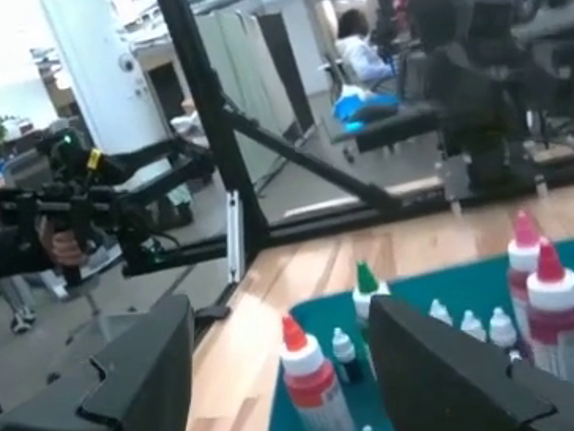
**How far laterally do the gripper fingers have to travel to be aligned with the red-labelled bottle at column 563, row 356? Give it in cm. A rough figure will do. Reply in plain English.**
19 cm to the right, more or less.

**sideways offset the tiny bottle at column 346, row 356 vs gripper
Give it in cm. A rough figure will do. Reply in plain English.**
8 cm to the right, approximately.

**Along the tool's pointing axis, how far past the tip is the red-labelled bottle at column 563, row 356? Give it in cm. A rough figure will do. Reply in plain English.**
Around 17 cm forward.

**I'd like to know the vertical offset, gripper frame, from my fingers' line to the red-labelled bottle at column 563, row 356. Give it in cm. A rough figure will do. Reply in plain English.**
13 cm down in the tool frame.

**If the hand keeps moving straight where it points, how far until the fingertips are level with the tiny bottle at column 346, row 356? Give it in cm. A rough figure will do. Reply in plain English.**
About 27 cm along the axis.

**Up or down, going by the wrist camera, to point the end effector at the tiny bottle at column 346, row 356? Reply in plain English.**
That's a move down.

